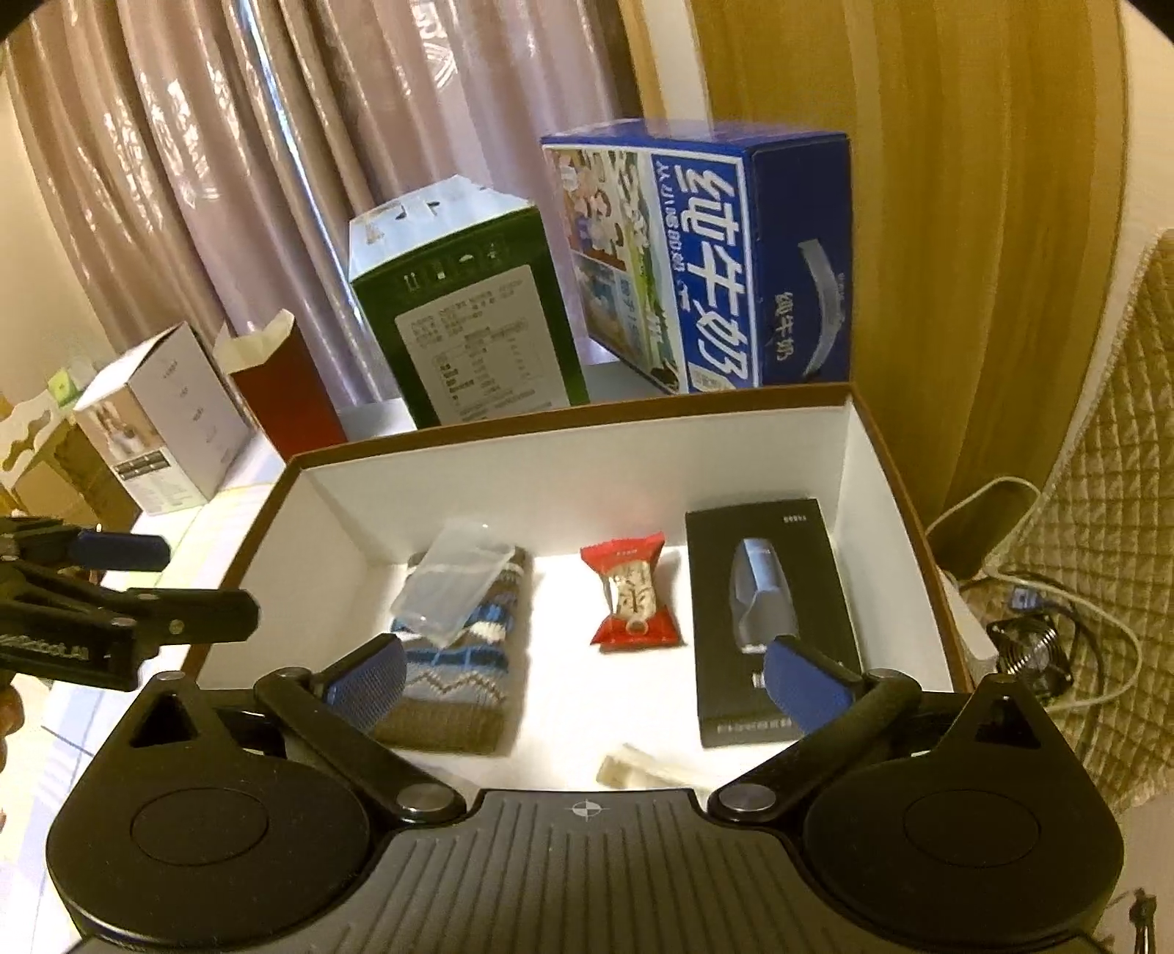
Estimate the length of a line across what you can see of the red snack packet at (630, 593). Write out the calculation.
Real size ≈ 6.8 cm
Opposite edges: (624, 538), (638, 650)
Apparent size = √((638 - 624)² + (650 - 538)²) = 113 px
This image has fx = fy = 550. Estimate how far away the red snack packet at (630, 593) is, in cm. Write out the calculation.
Distance = focal length × real size / apparent size = 550 × 6.8 / 113 = 33.1 cm
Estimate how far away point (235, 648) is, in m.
0.253
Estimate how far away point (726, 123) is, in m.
0.319
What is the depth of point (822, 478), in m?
0.292
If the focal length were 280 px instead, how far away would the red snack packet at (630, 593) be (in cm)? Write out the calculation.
Distance = focal length × real size / apparent size = 280 × 6.8 / 113 = 16.8 cm
